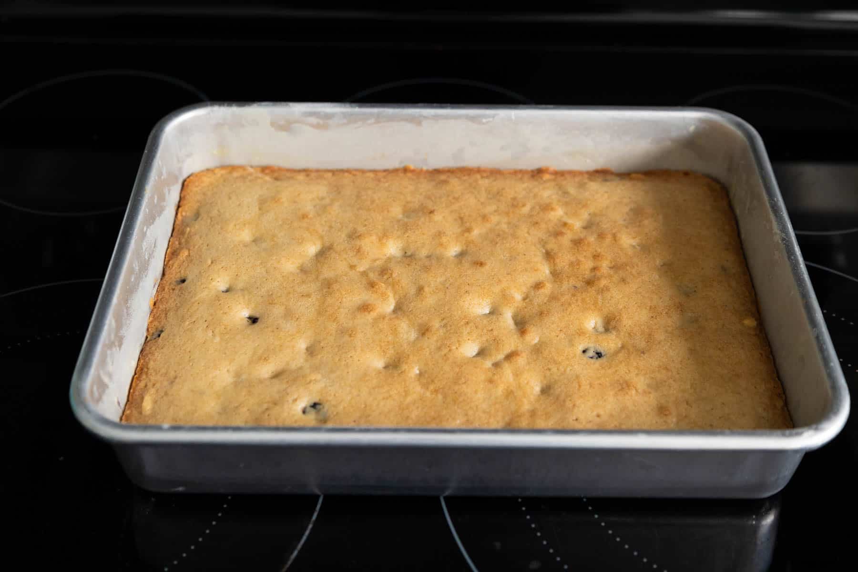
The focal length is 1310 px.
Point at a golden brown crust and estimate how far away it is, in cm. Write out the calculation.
Pixel: (457, 300)
Endpoints: (158, 300), (756, 311)
Apparent size = √((756 - 158)² + (311 - 300)²) = 598 px
Real size ≈ 30.6 cm
Distance = focal length × real size / apparent size = 1310 × 30.6 / 598 = 67.0 cm
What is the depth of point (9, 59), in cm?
87.1
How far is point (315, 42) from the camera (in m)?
0.886
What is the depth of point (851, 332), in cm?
70.2
